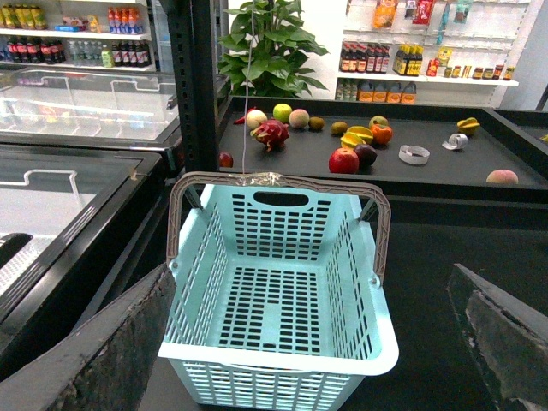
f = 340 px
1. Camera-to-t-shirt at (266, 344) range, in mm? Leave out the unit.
No t-shirt visible.
